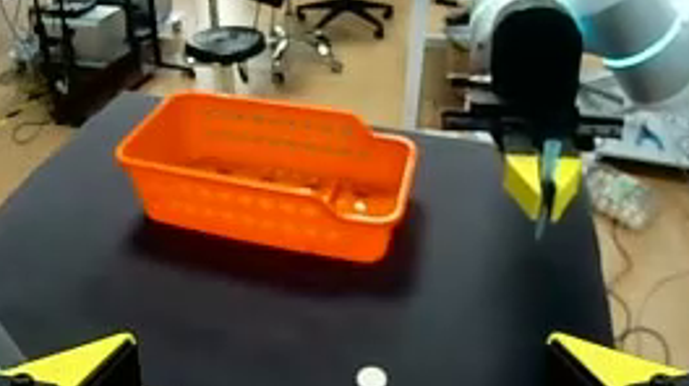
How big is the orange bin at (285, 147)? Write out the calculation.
Real span ≈ 32.2 cm
Edges: (120, 143), (407, 197)
Apparent span = √((407 − 120)² + (197 − 143)²) = 292 px
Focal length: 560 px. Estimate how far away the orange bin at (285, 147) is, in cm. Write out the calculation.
Depth = focal length × real span / apparent span = 560 × 32.2 / 292 = 61.8 cm
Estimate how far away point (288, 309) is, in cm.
48.8
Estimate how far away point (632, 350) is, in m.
1.285
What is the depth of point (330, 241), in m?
0.529
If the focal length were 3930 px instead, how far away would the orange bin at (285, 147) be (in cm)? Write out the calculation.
Depth = focal length × real span / apparent span = 3930 × 32.2 / 292 = 433.4 cm
